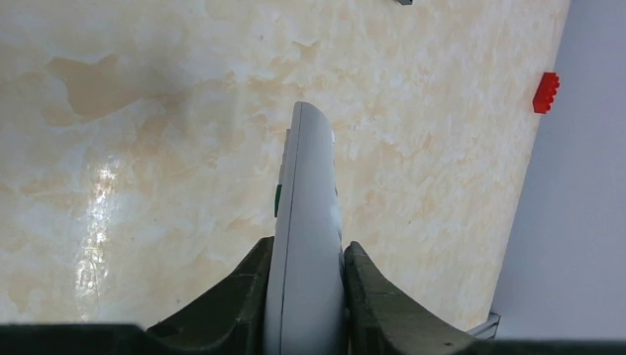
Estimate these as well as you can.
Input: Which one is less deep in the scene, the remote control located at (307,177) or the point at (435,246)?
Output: It's the remote control located at (307,177).
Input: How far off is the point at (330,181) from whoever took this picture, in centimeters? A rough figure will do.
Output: Maybe 15 centimeters.
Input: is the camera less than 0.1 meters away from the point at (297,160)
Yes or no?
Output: no
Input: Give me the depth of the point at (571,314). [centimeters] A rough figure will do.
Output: The point at (571,314) sits about 78 centimeters away.
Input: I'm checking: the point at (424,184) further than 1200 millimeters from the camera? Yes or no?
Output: no
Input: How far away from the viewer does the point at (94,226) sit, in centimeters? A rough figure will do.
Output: Depth: 21 centimeters.
